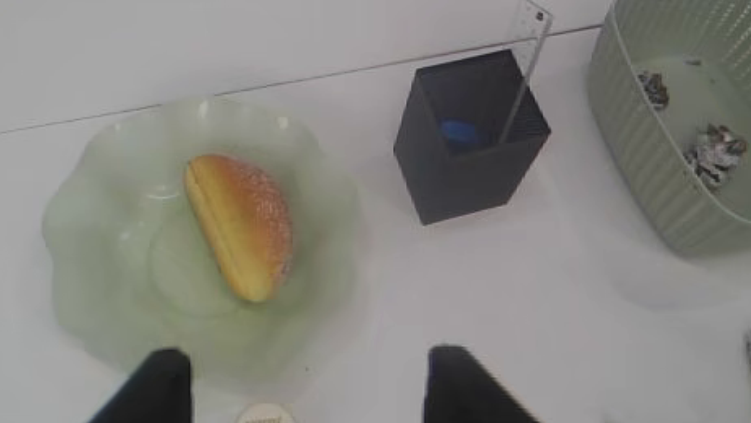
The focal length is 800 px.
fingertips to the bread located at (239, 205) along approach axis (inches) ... 15.8
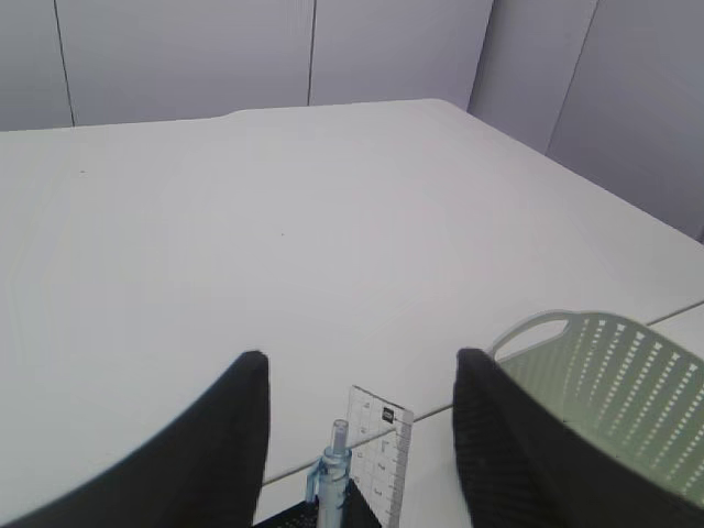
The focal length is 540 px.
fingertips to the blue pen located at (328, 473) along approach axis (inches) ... 2.2
